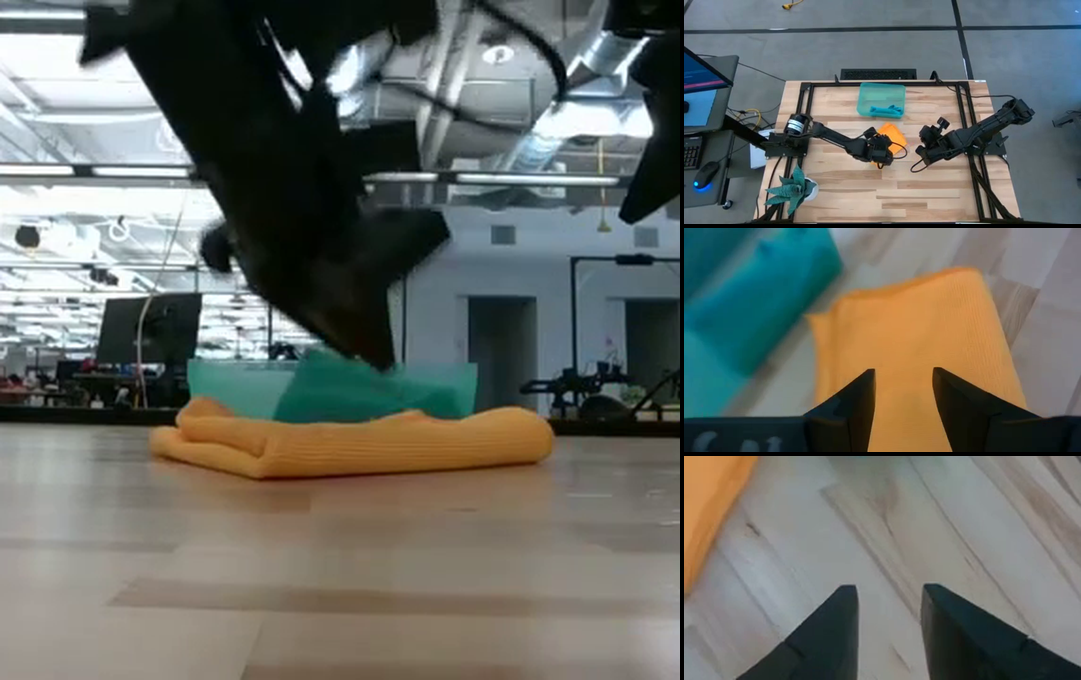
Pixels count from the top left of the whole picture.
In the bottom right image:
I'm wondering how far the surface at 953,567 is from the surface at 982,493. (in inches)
My estimate is 2.8 inches.
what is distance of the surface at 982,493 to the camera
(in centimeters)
Maybe 35.0 centimeters.
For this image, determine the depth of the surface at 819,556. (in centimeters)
I'd say 27.7 centimeters.
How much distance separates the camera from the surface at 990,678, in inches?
The depth is 2.8 inches.
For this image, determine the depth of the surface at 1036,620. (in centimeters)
About 33.3 centimeters.
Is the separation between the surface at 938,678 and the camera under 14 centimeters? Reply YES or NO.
YES.
